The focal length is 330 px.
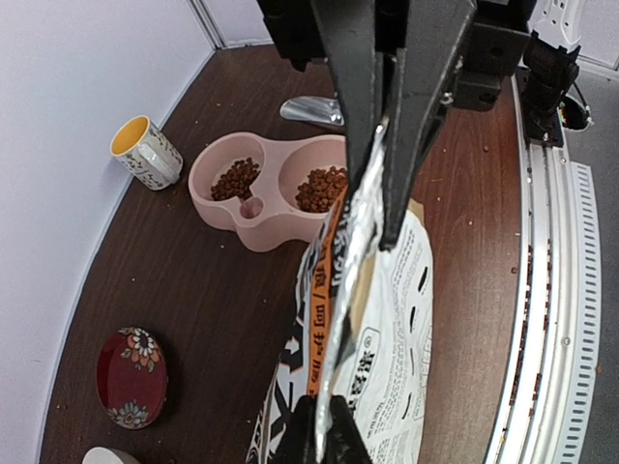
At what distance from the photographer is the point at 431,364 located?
0.344 metres

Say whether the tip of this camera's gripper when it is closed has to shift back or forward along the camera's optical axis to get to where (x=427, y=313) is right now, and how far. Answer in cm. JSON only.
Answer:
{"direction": "forward", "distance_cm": 12.4}

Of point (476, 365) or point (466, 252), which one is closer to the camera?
point (476, 365)

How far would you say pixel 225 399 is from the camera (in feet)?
1.242

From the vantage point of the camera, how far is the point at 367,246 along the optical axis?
84 mm

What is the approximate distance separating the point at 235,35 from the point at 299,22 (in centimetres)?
83.1

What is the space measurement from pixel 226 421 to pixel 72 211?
1.562ft

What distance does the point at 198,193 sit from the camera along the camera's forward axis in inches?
18.54

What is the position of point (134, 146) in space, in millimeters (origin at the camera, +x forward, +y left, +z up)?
(444, 290, 151)

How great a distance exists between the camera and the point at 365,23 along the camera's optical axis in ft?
0.257

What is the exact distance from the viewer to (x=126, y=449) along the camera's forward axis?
37.2 centimetres

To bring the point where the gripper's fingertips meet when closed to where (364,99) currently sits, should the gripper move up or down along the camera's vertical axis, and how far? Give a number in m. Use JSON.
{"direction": "up", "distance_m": 0.092}

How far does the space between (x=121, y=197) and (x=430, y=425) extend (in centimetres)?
66.7

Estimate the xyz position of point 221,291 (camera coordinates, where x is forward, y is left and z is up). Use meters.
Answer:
(0.443, 0.137, -0.070)

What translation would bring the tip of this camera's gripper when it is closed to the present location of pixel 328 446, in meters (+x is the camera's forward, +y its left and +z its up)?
(-0.026, -0.001, 0.005)

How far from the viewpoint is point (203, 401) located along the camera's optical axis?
38.3cm

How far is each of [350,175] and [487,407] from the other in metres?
0.356

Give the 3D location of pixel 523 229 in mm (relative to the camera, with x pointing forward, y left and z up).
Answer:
(380, -277, 17)

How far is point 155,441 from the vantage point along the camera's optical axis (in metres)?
0.370

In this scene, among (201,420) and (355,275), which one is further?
(201,420)

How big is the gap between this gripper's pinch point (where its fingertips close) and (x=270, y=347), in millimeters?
319

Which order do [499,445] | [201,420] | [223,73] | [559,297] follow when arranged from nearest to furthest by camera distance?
[499,445] < [559,297] < [201,420] < [223,73]

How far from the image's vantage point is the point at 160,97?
0.647 meters

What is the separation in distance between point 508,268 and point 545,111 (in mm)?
288

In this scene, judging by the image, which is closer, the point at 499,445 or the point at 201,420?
the point at 499,445

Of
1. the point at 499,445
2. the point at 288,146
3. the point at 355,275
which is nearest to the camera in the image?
the point at 355,275

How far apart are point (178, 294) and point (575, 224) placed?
59.2 centimetres
